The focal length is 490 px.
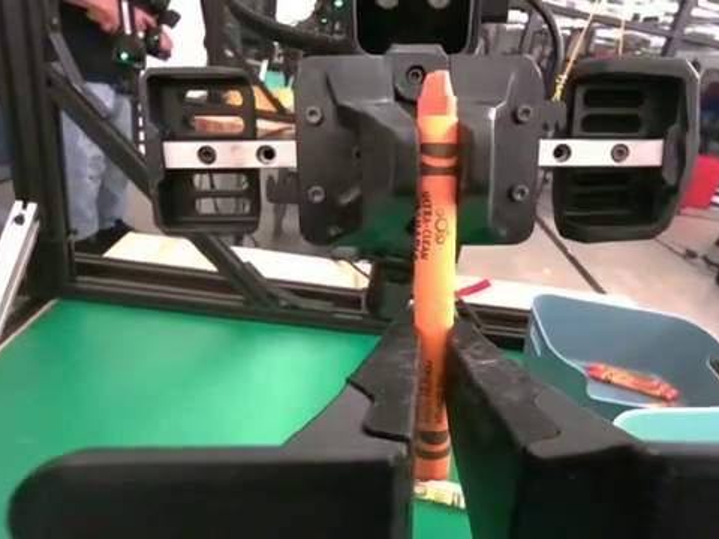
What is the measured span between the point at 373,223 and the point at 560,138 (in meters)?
0.084

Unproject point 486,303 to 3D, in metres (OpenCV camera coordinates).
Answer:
(0.164, 0.043, 0.620)

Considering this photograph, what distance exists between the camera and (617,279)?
2.964m

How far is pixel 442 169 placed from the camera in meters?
0.095

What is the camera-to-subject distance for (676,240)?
3647mm

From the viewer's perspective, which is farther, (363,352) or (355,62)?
(363,352)

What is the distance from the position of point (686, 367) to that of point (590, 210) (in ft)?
1.479

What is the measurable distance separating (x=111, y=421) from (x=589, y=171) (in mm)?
390

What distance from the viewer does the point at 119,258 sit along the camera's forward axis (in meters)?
0.594

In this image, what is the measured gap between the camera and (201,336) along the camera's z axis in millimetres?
514

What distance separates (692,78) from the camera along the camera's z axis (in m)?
0.150

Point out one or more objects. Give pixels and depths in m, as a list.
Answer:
- orange-red crayon (432, 225): 0.097 m

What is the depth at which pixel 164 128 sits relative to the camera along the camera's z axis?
173mm

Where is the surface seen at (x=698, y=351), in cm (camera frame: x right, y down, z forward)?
(36.9, 8.9, 50.1)

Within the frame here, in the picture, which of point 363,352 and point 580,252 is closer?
point 363,352

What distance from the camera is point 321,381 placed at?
1.564ft

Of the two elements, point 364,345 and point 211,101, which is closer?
point 211,101

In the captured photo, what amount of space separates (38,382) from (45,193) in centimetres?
18.1
